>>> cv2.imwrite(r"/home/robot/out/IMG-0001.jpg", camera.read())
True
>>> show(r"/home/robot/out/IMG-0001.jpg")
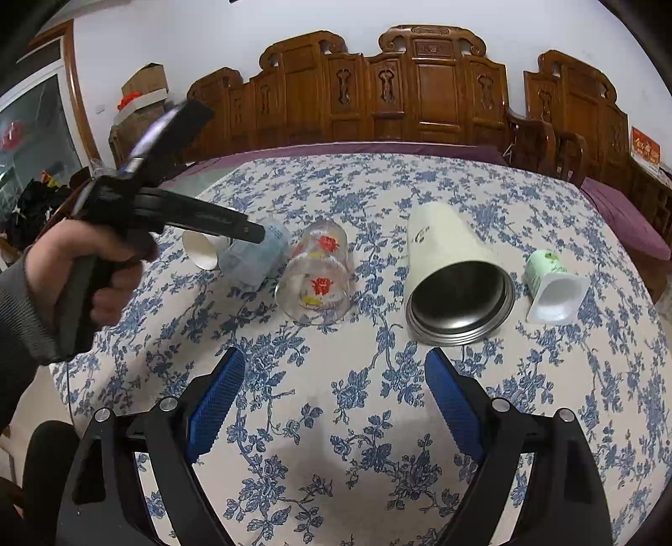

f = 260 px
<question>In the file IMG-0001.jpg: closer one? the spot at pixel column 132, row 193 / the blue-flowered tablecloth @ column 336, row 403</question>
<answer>spot at pixel column 132, row 193</answer>
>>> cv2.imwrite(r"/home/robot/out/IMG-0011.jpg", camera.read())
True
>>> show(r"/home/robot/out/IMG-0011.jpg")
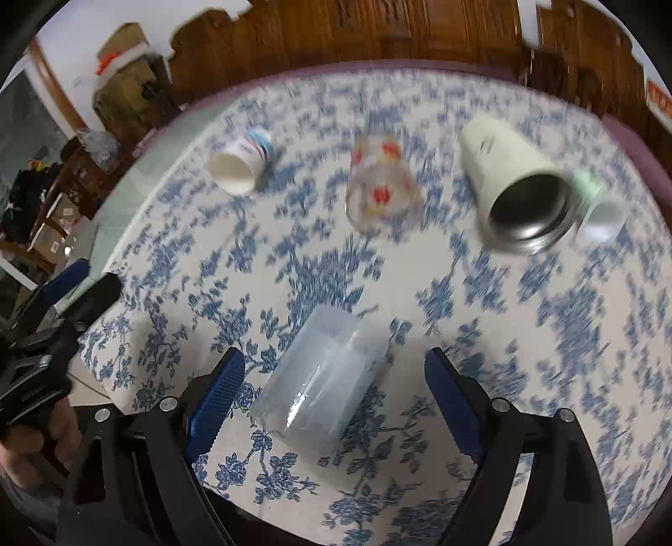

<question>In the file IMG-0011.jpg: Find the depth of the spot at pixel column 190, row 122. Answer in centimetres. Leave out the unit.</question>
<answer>62.6</answer>
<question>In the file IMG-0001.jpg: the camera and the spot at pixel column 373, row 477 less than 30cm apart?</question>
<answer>yes</answer>
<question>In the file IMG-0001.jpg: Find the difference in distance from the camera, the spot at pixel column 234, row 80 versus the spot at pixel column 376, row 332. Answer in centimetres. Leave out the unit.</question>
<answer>94.5</answer>
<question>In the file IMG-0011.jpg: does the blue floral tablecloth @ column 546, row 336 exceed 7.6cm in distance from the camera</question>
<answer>yes</answer>
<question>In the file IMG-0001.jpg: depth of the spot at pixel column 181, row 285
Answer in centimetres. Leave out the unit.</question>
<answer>32.7</answer>
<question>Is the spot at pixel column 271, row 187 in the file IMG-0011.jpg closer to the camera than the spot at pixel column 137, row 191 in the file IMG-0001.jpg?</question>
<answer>no</answer>
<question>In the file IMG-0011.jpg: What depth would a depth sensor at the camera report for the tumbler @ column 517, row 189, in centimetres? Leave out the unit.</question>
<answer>17.8</answer>
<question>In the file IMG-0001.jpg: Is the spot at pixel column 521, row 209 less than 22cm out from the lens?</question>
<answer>no</answer>
